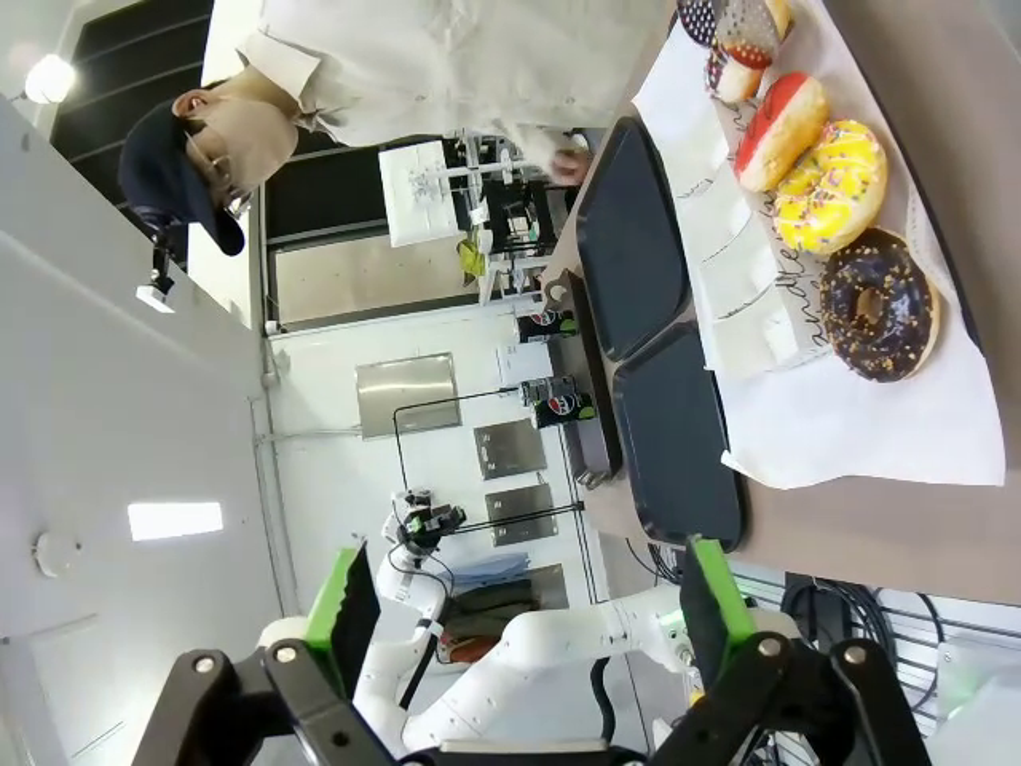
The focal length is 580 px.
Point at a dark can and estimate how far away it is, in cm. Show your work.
Pixel: (536, 327)
Edges: (517, 331), (575, 320)
Size in the image = sqrt((575 - 517)**2 + (331 - 320)**2) = 59 px
Actual size ~ 11.1 cm
Distance = focal length * actual size / size in the image = 580 * 11.1 / 59 = 109.1 cm
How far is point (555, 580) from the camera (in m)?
3.610
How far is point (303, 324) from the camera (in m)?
3.691
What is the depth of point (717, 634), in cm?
10.6
